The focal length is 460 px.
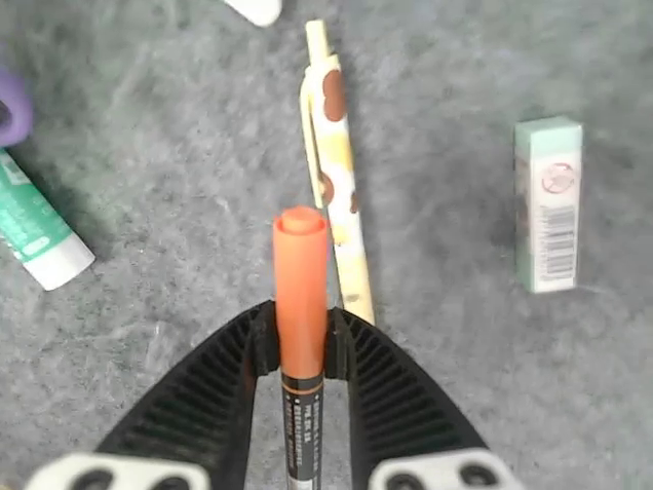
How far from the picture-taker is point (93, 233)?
17.7cm

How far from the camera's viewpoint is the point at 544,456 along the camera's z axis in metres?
0.225

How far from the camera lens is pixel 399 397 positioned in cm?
9.4

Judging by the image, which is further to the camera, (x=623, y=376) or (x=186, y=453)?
(x=623, y=376)

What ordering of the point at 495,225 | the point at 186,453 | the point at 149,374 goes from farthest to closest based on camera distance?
1. the point at 149,374
2. the point at 495,225
3. the point at 186,453

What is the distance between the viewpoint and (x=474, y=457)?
0.243 ft

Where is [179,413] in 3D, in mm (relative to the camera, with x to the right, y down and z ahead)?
(-28, 32, 88)

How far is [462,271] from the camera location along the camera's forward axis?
0.184 meters

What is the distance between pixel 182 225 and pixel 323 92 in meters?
0.073

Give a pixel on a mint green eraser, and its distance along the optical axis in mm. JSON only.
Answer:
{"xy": [548, 202], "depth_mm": 154}

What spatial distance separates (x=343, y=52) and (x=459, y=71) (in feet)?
0.127

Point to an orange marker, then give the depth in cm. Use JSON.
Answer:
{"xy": [299, 265], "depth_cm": 11.1}

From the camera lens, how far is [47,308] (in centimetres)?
19.1

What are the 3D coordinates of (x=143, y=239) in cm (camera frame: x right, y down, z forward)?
(-6.9, -0.2, 17.8)

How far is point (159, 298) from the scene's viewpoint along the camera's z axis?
0.616 feet

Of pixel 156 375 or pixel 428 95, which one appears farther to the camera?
pixel 156 375

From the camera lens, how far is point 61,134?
0.528ft

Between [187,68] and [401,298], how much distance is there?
11.6 centimetres

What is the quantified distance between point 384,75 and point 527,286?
0.093m
